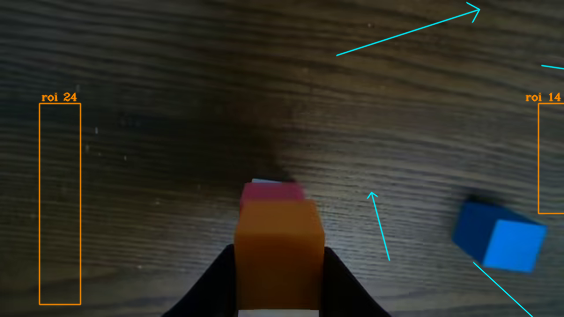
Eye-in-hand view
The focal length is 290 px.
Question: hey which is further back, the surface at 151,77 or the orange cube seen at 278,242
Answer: surface at 151,77

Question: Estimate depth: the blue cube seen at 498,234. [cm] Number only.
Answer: 14.0

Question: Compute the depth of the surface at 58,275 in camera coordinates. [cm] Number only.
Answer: 16.6

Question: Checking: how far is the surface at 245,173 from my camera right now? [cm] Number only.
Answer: 15.7

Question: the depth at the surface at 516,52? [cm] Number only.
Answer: 14.9

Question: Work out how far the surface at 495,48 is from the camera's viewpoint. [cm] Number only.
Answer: 14.8

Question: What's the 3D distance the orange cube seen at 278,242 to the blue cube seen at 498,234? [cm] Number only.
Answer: 12.5

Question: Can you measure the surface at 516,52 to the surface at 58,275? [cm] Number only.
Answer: 28.3

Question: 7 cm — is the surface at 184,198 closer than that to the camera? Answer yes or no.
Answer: No

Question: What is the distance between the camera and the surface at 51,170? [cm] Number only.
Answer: 15.4

